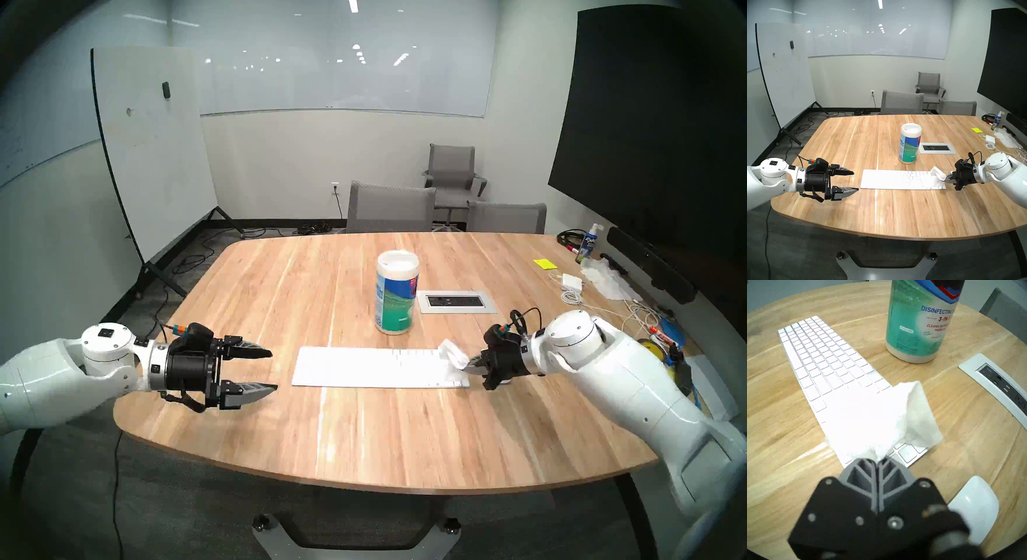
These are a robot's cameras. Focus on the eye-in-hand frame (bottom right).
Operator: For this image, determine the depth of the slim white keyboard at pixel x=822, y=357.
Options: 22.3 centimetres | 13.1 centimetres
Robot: 22.3 centimetres
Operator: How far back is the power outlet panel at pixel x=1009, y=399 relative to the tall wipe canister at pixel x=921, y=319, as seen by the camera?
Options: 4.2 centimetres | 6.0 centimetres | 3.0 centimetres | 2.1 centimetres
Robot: 6.0 centimetres
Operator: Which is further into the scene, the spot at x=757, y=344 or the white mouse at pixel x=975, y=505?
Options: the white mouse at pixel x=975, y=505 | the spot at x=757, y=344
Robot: the spot at x=757, y=344
